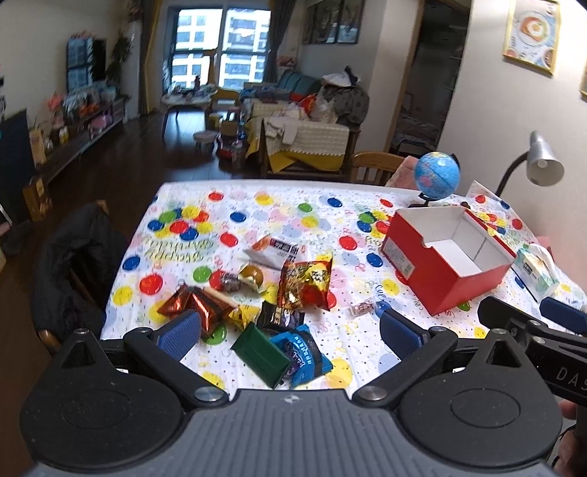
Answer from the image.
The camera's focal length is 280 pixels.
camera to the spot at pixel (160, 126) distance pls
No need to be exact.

3.4 m.

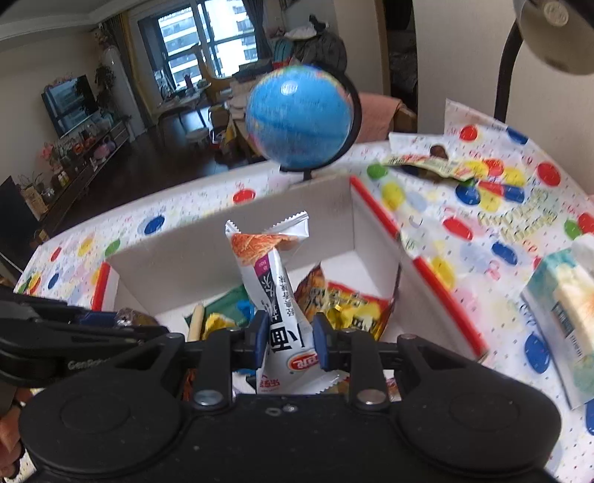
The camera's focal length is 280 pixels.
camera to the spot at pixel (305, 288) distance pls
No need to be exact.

0.2 m.

